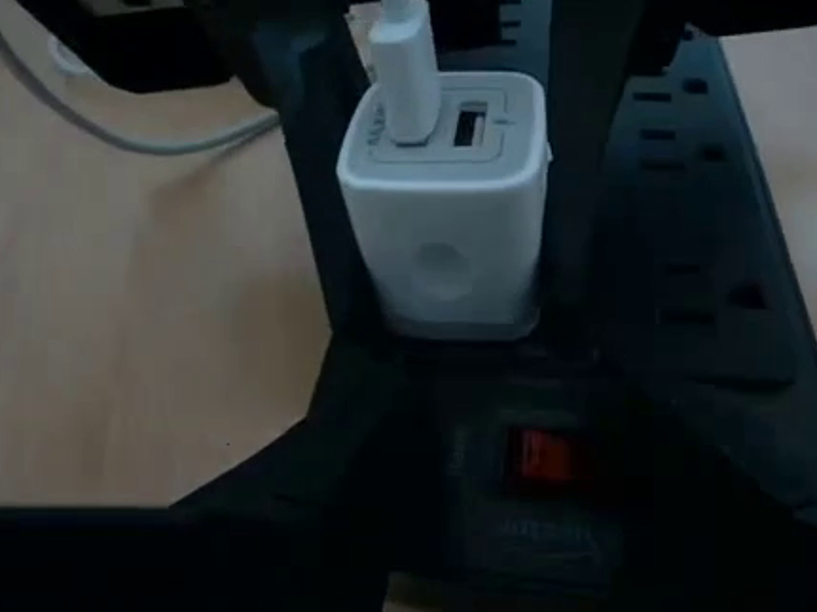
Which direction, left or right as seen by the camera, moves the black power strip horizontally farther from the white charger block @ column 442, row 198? right
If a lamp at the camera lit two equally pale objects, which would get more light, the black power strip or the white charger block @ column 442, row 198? the white charger block
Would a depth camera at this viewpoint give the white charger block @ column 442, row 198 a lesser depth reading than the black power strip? yes
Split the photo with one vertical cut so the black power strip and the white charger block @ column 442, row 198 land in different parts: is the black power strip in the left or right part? right
